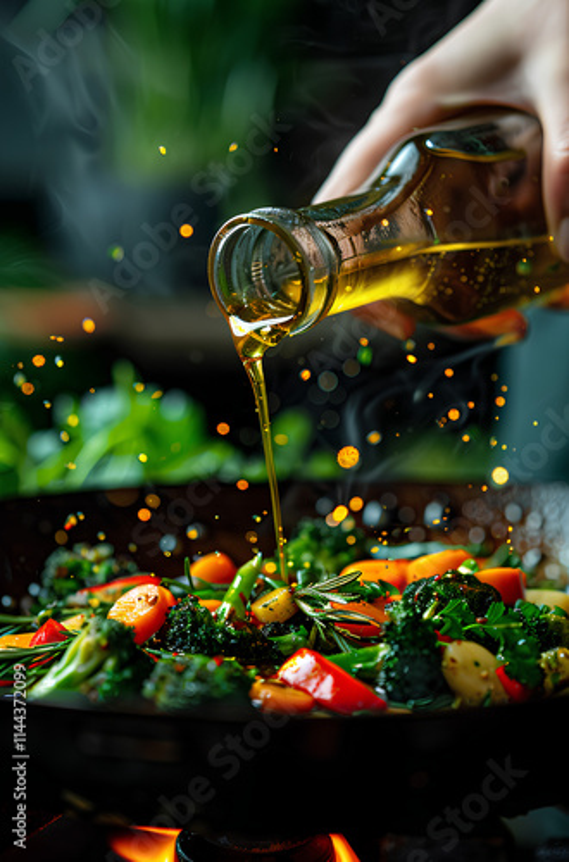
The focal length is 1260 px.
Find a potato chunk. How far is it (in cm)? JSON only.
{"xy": [473, 674], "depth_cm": 40.0}
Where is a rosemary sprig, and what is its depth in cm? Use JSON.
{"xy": [337, 616], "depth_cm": 46.6}
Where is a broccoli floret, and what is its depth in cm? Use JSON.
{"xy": [214, 637], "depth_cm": 43.6}
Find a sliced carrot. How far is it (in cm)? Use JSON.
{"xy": [143, 609], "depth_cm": 46.0}
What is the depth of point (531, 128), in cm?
54.4
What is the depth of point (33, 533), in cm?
57.7
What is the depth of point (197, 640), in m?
0.436
